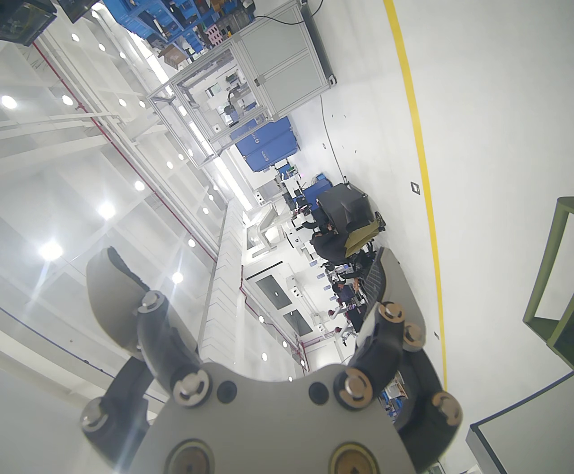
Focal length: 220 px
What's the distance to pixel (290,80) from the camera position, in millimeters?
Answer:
I'd say 2076 mm.
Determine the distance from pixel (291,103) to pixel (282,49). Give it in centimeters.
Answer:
47.3 cm
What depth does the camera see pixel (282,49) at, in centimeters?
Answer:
Close to 193.9 cm.
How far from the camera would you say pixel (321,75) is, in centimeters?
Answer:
Around 202.9 cm.
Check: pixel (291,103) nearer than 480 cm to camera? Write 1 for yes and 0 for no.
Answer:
1
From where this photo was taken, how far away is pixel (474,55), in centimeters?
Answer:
I'd say 71.9 cm.
